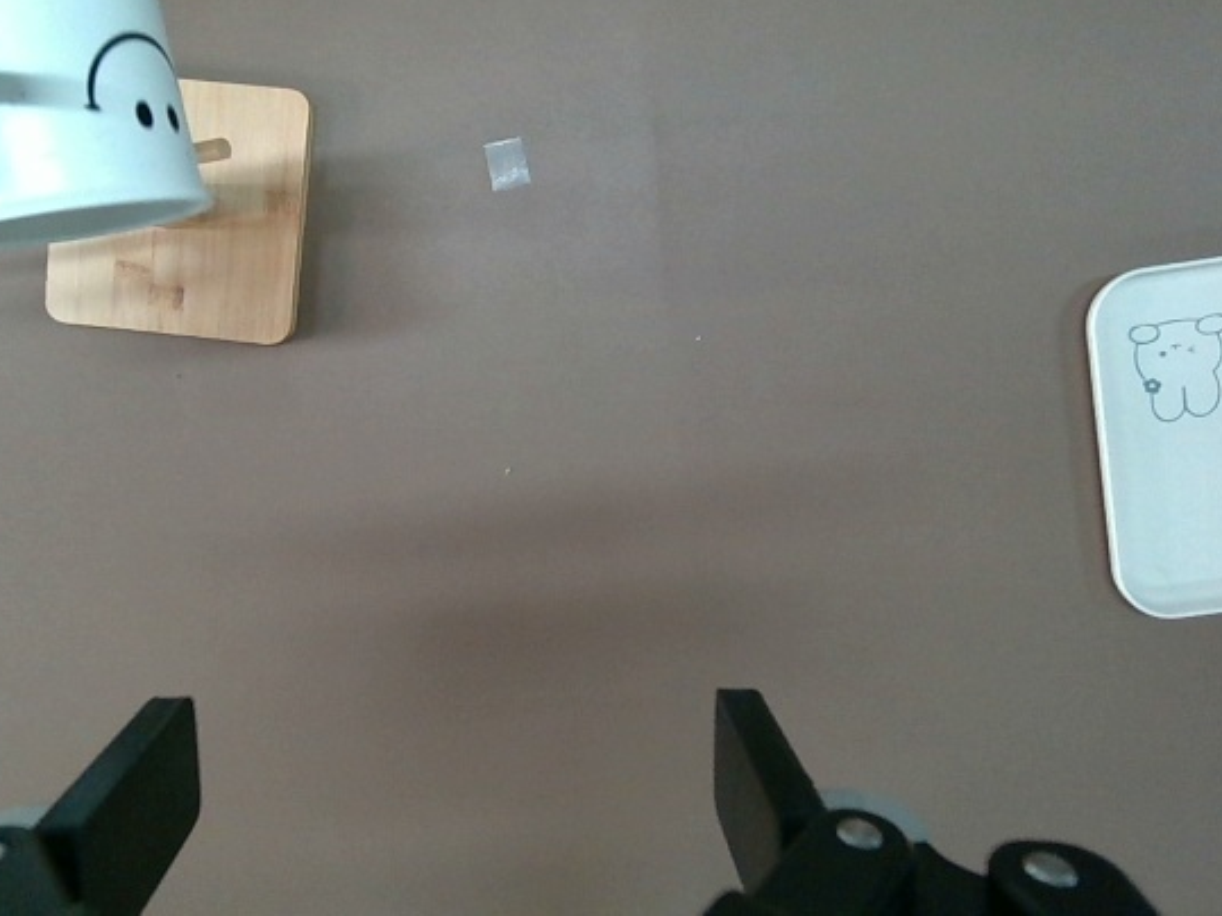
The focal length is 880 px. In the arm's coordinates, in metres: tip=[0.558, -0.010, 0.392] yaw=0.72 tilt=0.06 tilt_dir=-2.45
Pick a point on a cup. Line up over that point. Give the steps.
Cup: at (48, 134)
Spot straight below the gripper: (537, 426)
Offset right in the image ≈ -0.142 m
Offset up in the image ≈ 0.132 m
Image right, in the arm's axes = (cos(yaw), sin(yaw)) = (cos(0.72), sin(0.72)) = (0.752, 0.659)
Image up, in the arm's axes = (-sin(yaw), cos(yaw)) = (-0.659, 0.752)
Move = offset right * image right + offset up * image up = -0.142 * (0.752, 0.659) + 0.132 * (-0.659, 0.752) = (-0.194, 0.006) m
Goal = tip + move = (0.558, -0.010) + (-0.194, 0.006) = (0.364, -0.004) m
Distance to move = sqrt((-0.194)^2 + 0.006^2) = 0.194 m
Lined up before the move (within 0.02 m)? 0.194 >= 0.02, so no
